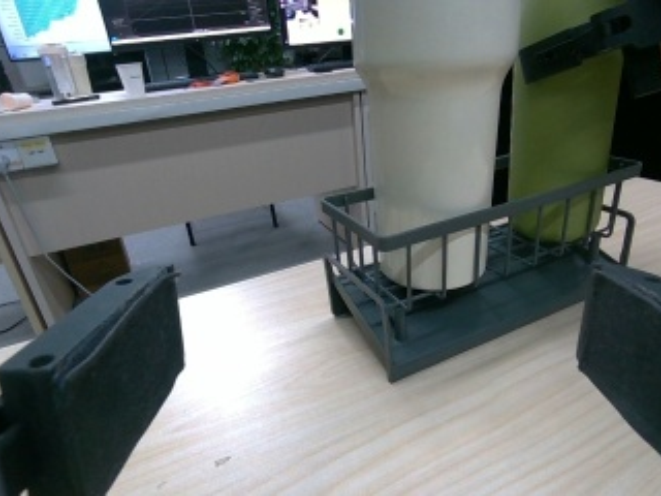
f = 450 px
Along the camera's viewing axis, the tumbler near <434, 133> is 25.3 centimetres out.
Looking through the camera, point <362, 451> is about 24.4 centimetres away.
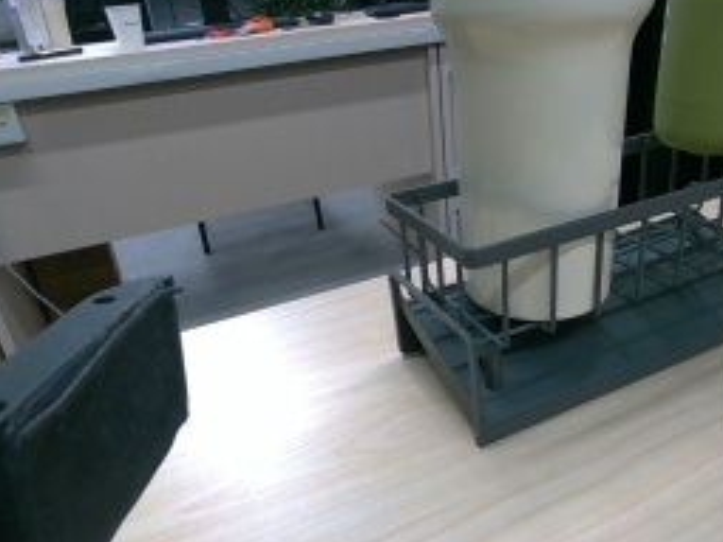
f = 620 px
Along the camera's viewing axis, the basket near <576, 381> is 30.3 centimetres out.
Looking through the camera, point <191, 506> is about 28.6 centimetres away.
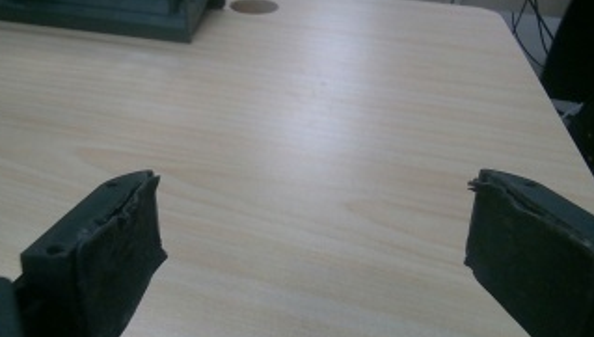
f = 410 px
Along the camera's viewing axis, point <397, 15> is 40.7 centimetres out.
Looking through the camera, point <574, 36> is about 120.0 centimetres away.
